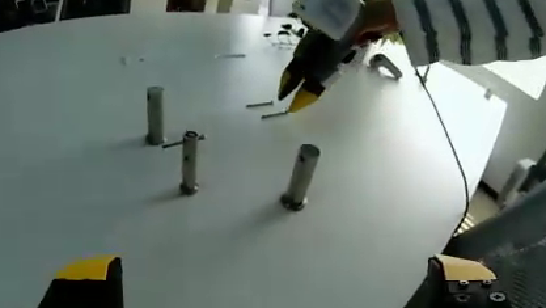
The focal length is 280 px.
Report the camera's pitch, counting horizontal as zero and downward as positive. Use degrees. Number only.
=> 35
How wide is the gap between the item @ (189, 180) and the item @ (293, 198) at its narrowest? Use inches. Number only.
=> 3
